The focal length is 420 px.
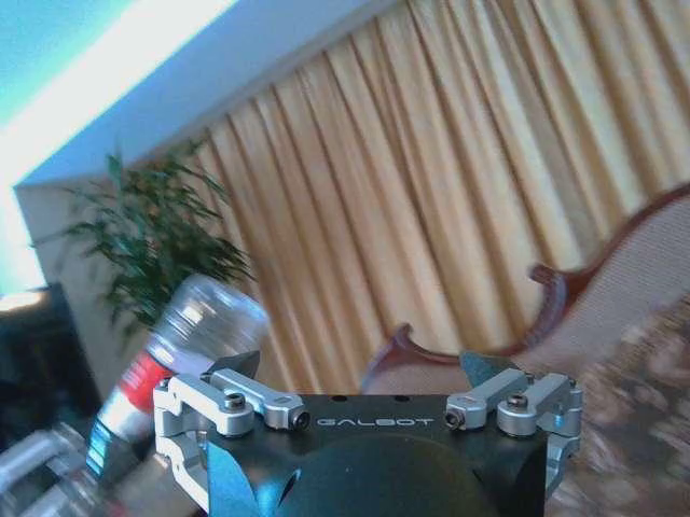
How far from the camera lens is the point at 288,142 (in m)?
2.452

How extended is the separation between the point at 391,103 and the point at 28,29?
1586 mm

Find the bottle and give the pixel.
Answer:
(171,361)

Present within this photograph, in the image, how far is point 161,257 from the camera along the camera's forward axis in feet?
6.071

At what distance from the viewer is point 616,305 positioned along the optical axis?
1331 millimetres

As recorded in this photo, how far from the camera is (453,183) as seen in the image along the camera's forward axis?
6.841ft

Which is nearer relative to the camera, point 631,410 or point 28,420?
point 631,410

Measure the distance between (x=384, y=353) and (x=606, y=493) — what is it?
86.7 cm

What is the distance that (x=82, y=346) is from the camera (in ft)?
7.094

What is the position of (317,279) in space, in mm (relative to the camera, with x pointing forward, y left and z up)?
(2481, 133, -108)

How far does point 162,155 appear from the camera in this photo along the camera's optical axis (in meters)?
2.774

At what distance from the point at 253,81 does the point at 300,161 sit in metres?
0.493

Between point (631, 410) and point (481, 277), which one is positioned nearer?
point (631, 410)

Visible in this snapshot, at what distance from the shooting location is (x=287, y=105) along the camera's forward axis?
2.426m

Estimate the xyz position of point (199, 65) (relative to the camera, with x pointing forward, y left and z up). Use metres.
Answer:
(1.896, 0.635, 0.888)

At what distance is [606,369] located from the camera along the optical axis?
1.190 m

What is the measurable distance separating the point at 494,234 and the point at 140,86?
69.68 inches

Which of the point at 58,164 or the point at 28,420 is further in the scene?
the point at 58,164
